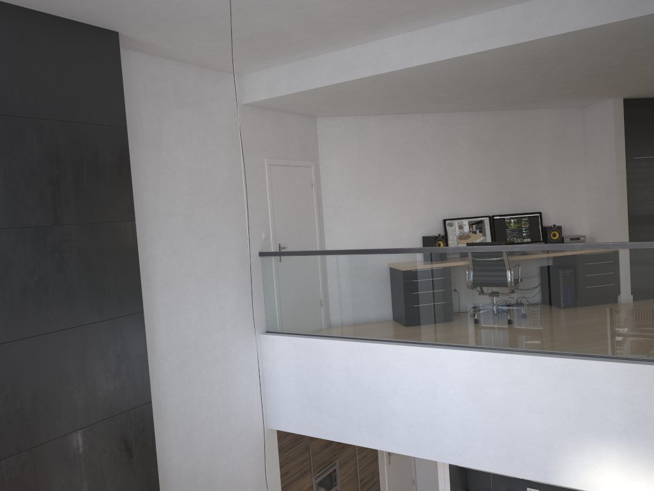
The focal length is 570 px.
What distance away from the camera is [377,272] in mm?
5456

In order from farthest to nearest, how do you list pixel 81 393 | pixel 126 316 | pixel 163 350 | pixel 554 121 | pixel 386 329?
pixel 554 121 > pixel 386 329 > pixel 163 350 > pixel 126 316 > pixel 81 393

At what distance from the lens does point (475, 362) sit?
4884 mm

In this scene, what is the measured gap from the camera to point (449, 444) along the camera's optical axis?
5088mm

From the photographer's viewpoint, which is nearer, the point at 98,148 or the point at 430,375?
the point at 98,148

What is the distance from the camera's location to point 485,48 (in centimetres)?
461

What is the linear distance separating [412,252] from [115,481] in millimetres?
3084

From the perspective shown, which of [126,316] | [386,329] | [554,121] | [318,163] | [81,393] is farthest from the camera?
[554,121]

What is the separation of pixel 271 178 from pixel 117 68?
2353 millimetres

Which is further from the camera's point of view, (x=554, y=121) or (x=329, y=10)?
(x=554, y=121)

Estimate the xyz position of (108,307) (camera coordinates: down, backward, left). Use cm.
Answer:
(47, -429, 165)

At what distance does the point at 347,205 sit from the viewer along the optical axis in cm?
737

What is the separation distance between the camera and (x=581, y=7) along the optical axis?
13.8 feet

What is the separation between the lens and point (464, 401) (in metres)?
4.97

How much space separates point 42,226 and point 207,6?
192 centimetres

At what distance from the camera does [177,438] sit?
5.22 metres

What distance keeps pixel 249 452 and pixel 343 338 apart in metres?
1.63

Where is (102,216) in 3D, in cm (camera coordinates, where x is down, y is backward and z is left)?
(-22, -427, 169)

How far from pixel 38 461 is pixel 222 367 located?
6.94 ft

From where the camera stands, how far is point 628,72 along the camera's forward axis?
5859 mm

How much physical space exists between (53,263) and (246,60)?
8.85 ft

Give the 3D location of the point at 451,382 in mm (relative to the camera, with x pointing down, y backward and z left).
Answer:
(1215, -5023, -1107)
